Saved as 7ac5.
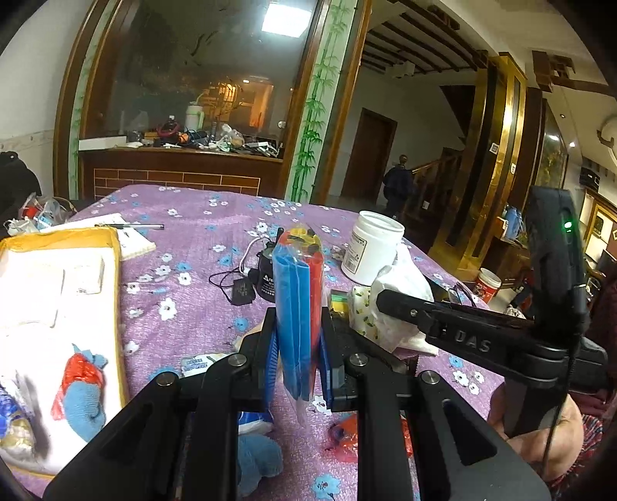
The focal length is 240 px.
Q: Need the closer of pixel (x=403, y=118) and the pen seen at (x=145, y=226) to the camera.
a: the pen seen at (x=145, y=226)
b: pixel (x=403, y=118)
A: a
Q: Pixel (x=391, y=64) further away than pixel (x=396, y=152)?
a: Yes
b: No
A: b
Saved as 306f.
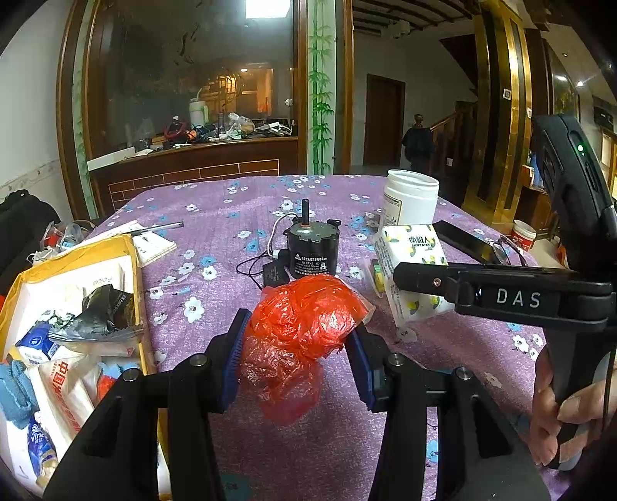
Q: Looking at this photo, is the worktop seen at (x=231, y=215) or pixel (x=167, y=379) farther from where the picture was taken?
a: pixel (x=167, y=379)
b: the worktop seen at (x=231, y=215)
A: b
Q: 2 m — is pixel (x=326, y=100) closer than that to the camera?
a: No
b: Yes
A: b
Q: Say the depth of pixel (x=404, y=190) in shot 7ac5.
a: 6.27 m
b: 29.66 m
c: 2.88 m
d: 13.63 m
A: c
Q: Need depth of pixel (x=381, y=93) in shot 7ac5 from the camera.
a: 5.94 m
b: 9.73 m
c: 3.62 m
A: c
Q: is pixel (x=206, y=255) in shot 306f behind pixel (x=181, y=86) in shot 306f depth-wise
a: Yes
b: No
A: b
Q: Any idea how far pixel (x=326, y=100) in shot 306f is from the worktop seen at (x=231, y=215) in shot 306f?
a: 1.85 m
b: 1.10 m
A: b
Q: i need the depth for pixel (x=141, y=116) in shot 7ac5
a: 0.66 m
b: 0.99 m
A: b
